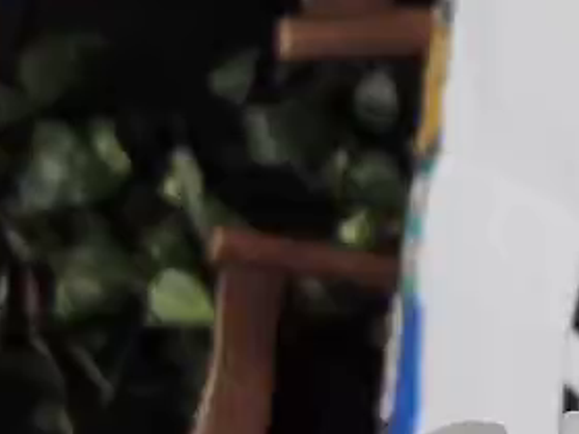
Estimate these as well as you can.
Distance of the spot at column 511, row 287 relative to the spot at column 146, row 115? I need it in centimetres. About 62.2 cm.
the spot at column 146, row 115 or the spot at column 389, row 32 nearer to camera That's the spot at column 389, row 32.
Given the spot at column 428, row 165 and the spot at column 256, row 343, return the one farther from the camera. The spot at column 256, row 343, I'd say.
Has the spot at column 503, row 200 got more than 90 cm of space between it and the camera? no
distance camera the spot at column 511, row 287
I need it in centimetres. That's 48.9 cm.
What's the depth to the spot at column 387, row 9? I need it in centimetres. Approximately 68.9 cm.
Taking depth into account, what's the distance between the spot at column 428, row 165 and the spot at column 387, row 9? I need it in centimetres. 12.5 cm or so.
